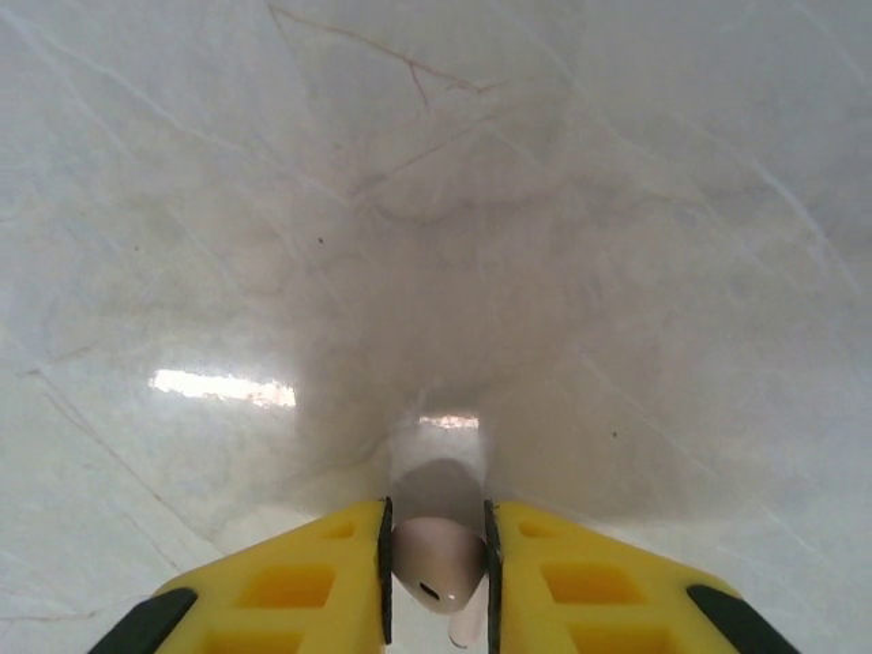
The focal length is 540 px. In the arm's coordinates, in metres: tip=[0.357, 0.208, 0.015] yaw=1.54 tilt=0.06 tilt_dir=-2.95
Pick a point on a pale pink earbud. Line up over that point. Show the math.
Pale pink earbud: at (436, 557)
Going straight down, the gripper lands at: (438, 530)
Offset right in the picture ≈ 0.000 m
Offset up in the picture ≈ 0.000 m
Picture right, in the arm's axes = (cos(yaw), sin(yaw)) = (cos(1.54), sin(1.54)) = (0.031, 1.000)
Picture up, in the arm's axes = (-sin(yaw), cos(yaw)) = (-1.000, 0.031)
Move = offset right × picture right + offset up × picture up = 0.000 × (0.031, 1.000) + 0.000 × (-1.000, 0.031) = (0.000, 0.000) m
New position = tip + move = (0.357, 0.208) + (0.000, 0.000) = (0.357, 0.208) m
Length of the move = √(0.000² + 0.000²) = 0.000 m
Lined up before the move (within 0.02 m)? 0.000 < 0.02, so yes
